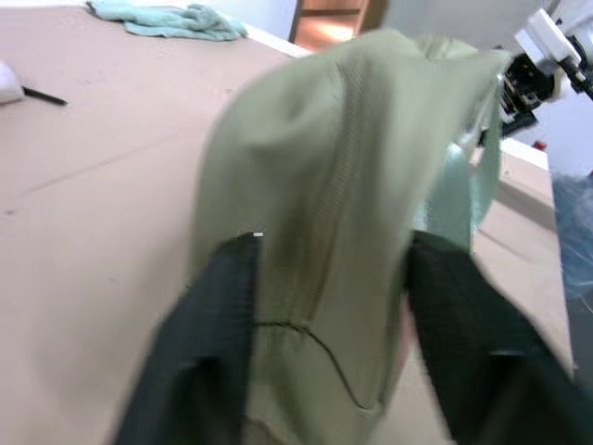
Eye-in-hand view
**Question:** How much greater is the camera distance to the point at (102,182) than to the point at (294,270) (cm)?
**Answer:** 14.4cm.

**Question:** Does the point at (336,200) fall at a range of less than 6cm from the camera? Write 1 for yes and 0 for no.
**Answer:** 0

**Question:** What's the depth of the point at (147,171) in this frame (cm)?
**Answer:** 28.4cm.

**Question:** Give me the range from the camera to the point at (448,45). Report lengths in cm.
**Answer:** 13.4cm.

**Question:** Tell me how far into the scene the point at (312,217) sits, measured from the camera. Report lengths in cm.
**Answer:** 10.9cm.

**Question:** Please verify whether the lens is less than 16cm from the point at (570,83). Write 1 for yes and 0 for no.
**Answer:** 0

